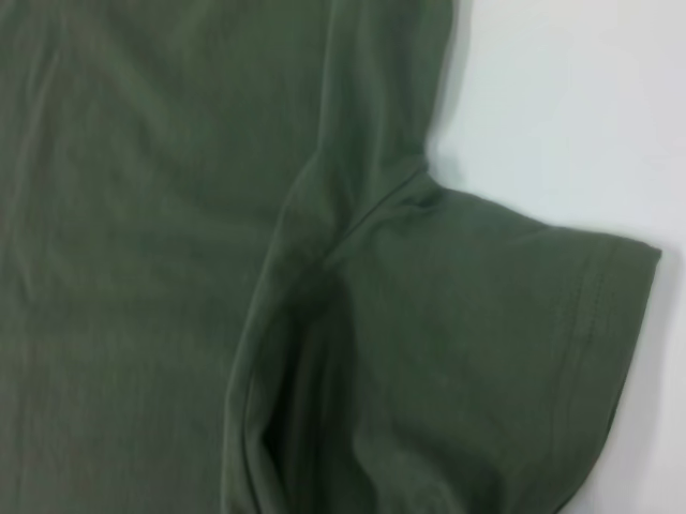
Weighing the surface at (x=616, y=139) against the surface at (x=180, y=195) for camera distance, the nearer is the surface at (x=616, y=139).
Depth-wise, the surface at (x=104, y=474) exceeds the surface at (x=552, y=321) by six centimetres.
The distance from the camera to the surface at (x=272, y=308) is twenty-five centimetres.
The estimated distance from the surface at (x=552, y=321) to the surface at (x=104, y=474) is nineteen centimetres.
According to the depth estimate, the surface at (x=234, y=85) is thirty-two centimetres from the camera.
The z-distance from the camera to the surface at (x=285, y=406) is twenty-four centimetres.
